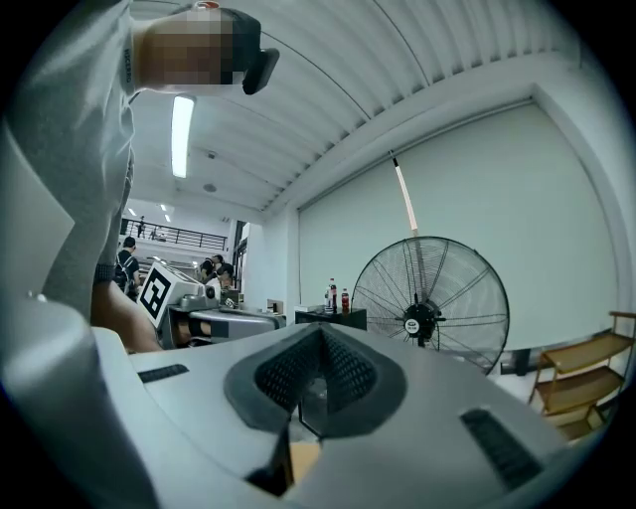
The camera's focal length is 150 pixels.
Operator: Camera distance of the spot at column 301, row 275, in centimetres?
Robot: 198.0 centimetres.
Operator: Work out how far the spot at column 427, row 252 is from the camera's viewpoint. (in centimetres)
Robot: 55.4 centimetres.
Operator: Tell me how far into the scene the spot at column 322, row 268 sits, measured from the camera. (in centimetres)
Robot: 175.3 centimetres.
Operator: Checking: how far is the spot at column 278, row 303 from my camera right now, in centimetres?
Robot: 192.1 centimetres.
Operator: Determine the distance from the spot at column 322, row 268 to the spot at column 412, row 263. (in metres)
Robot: 1.213 metres.
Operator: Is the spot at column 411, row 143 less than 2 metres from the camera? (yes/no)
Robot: Yes.
